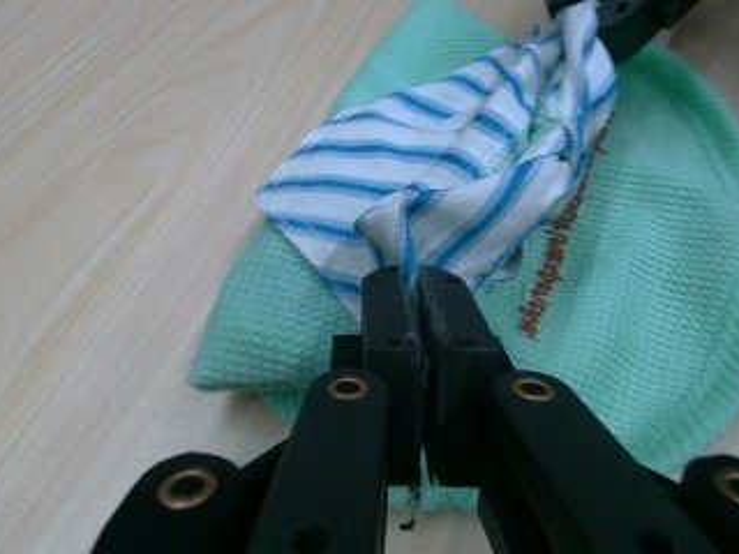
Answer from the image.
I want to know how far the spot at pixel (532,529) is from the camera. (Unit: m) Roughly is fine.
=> 0.06 m
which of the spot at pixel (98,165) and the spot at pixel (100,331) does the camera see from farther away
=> The spot at pixel (98,165)
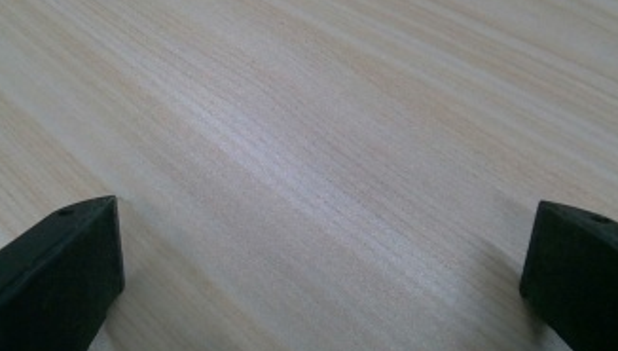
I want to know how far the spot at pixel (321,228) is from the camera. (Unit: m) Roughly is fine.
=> 0.10 m
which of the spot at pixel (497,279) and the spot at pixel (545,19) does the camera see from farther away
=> The spot at pixel (545,19)
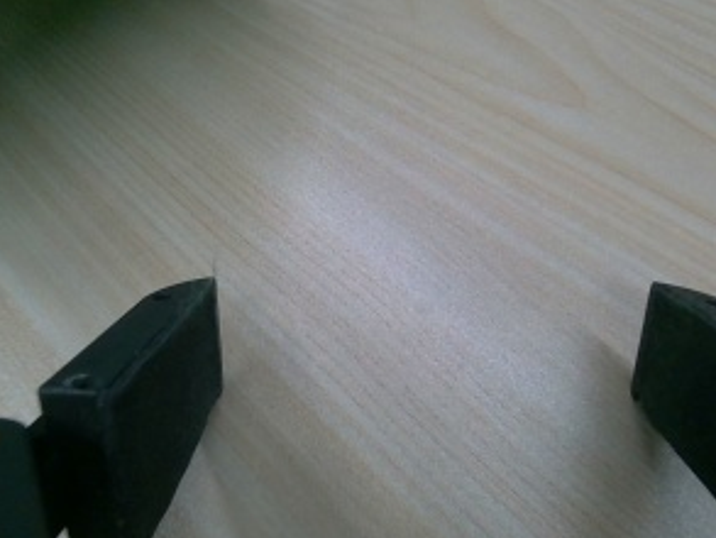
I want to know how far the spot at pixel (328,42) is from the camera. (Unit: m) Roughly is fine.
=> 0.15 m
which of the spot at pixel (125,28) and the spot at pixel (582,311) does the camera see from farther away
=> The spot at pixel (125,28)
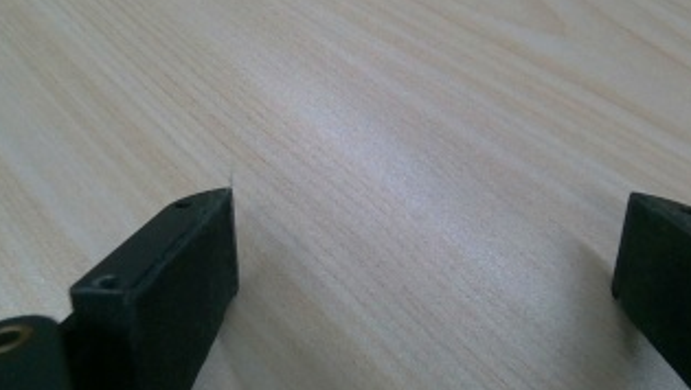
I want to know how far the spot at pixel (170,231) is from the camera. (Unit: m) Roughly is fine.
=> 0.07 m
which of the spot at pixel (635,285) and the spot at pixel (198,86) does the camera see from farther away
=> The spot at pixel (198,86)
